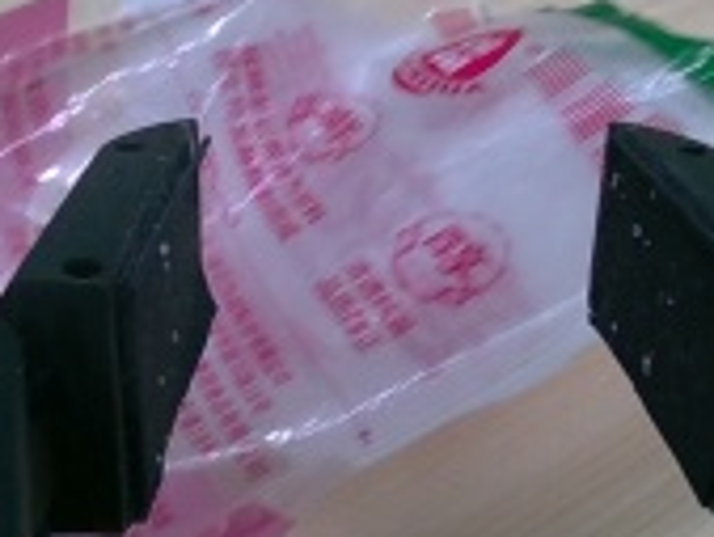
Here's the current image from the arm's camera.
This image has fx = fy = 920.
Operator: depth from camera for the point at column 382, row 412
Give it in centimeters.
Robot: 14.1 centimeters
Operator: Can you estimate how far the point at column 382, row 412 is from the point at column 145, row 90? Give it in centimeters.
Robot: 7.6 centimeters
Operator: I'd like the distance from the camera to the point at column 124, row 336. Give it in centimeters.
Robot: 7.7 centimeters
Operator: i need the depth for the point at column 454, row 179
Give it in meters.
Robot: 0.168 meters
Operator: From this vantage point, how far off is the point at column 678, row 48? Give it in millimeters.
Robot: 173 millimeters
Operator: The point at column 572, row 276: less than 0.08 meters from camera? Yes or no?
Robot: no
